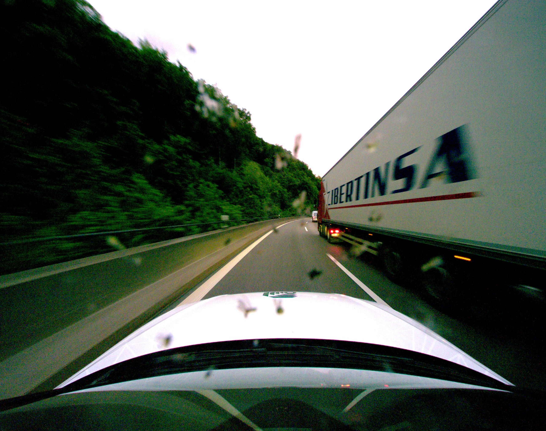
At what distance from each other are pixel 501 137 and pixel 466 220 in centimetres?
101

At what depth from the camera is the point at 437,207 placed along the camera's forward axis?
3.17 metres

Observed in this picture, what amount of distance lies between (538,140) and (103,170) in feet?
136

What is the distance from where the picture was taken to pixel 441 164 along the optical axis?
3082 millimetres

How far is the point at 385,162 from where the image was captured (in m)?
4.77

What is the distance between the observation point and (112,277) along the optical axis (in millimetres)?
3207

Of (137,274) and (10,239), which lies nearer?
(137,274)

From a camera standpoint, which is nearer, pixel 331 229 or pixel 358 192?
pixel 358 192

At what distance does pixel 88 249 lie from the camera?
65.4ft

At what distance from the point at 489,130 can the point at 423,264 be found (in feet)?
7.32

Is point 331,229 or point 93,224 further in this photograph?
point 93,224

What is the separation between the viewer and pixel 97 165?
34197mm

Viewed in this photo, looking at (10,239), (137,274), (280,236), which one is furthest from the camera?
(10,239)

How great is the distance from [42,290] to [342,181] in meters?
8.48

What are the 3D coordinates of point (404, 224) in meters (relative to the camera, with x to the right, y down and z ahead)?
(2.55, 0.21, 4.08)

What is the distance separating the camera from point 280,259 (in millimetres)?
6987

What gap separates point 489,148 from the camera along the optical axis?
7.66 ft

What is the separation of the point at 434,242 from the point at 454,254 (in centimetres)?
35

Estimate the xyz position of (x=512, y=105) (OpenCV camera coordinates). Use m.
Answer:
(2.44, -1.10, 2.11)

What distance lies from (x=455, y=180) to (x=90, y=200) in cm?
3770

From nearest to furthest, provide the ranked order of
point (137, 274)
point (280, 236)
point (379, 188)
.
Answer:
point (137, 274), point (379, 188), point (280, 236)

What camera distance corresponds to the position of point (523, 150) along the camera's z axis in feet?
6.62

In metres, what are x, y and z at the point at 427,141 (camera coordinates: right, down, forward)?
(2.47, -1.17, 3.34)
